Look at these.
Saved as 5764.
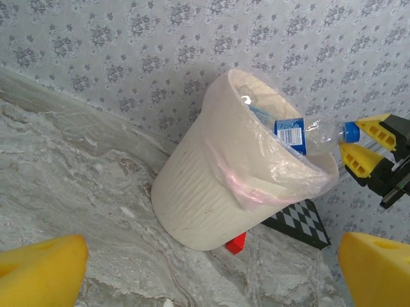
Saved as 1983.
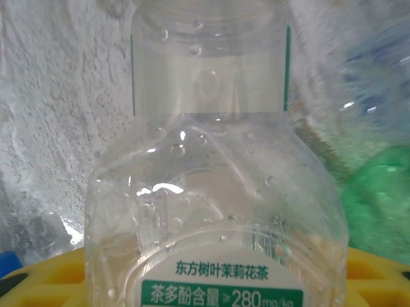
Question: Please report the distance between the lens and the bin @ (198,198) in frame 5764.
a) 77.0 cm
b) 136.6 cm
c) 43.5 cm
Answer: c

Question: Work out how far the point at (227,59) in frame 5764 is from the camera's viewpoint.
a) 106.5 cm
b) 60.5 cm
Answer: b

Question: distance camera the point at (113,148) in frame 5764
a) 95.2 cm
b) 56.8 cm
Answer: b

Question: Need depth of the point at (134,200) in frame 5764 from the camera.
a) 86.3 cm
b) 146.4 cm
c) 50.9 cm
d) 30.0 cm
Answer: c

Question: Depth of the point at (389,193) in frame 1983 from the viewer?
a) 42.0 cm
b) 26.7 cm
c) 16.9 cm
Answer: c

